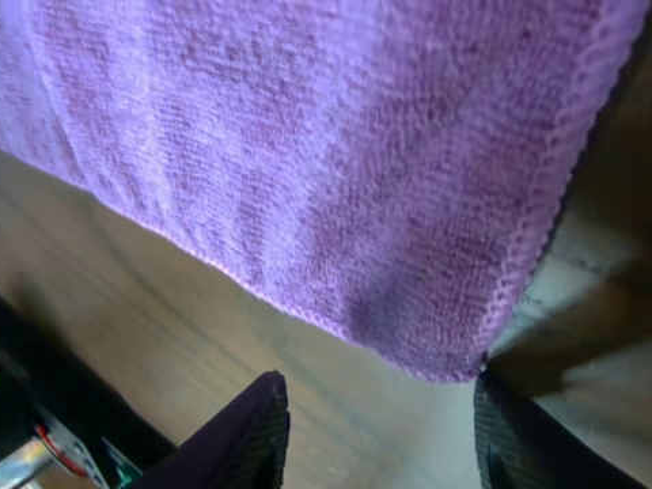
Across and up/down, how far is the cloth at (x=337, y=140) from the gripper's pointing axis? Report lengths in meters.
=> The gripper should go 0.008 meters to the left and 0.054 meters up.
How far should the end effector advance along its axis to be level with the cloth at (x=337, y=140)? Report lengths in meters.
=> About 0.013 meters along the axis.
